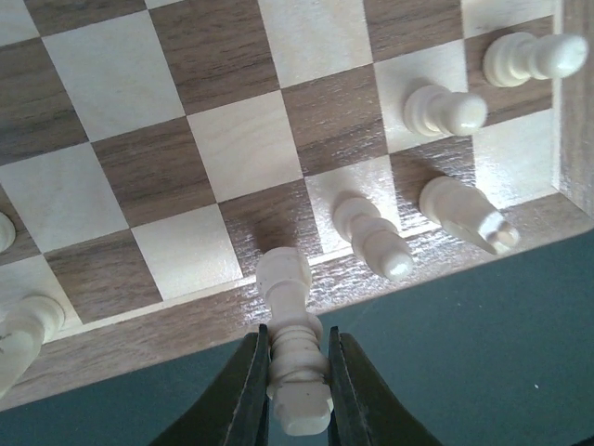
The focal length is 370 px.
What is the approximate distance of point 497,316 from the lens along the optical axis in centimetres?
18.8

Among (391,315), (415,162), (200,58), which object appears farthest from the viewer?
(391,315)

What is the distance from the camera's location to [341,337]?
0.085 meters

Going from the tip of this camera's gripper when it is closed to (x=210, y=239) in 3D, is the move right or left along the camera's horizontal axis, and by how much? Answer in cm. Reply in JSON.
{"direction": "left", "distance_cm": 3.2}

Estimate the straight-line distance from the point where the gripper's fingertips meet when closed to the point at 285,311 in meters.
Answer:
0.012

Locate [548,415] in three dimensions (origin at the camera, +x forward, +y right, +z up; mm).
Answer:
(219, 152, -116)

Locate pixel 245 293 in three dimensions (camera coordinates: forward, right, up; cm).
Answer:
(13.7, -2.0, -2.5)

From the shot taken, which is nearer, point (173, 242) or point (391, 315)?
point (173, 242)

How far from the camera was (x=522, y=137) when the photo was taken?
13.0 cm

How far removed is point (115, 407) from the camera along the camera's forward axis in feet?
0.575

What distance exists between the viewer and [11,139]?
0.108 meters

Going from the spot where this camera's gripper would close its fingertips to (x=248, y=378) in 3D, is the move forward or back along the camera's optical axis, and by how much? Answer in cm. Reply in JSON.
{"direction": "back", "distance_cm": 3.0}

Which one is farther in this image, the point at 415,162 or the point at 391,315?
the point at 391,315

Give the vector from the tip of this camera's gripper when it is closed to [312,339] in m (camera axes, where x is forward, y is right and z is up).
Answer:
(-0.009, 0.003, 0.006)

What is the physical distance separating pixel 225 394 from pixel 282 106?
0.086 m

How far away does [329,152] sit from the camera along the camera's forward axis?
0.402 ft

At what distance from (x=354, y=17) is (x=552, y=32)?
6.8 centimetres

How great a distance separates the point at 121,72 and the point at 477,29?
0.111 meters

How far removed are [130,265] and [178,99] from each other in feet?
0.193

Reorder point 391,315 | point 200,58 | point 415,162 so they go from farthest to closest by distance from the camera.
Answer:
point 391,315 → point 415,162 → point 200,58

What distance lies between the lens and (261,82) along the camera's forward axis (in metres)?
0.112

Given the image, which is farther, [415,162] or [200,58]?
[415,162]

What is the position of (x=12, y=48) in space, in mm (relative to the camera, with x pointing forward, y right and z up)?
(100, -79, 49)

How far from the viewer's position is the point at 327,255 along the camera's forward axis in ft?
0.446

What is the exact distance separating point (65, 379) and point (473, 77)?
0.606 feet

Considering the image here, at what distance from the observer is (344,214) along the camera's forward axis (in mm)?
125

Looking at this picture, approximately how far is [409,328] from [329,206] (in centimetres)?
9.1
